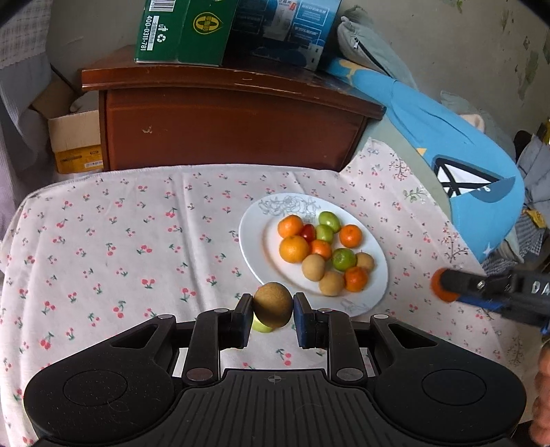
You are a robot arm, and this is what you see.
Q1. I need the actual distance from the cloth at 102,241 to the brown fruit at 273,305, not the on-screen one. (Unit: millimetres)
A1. Roughly 233 mm.

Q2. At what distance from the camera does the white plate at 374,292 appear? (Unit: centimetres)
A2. Roughly 29.5 cm.

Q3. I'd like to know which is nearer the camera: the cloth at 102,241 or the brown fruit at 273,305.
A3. The brown fruit.

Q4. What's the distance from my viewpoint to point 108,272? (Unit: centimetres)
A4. Roughly 22.9 cm.

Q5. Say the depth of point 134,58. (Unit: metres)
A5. Roughly 0.226 m.

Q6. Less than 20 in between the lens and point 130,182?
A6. Yes.

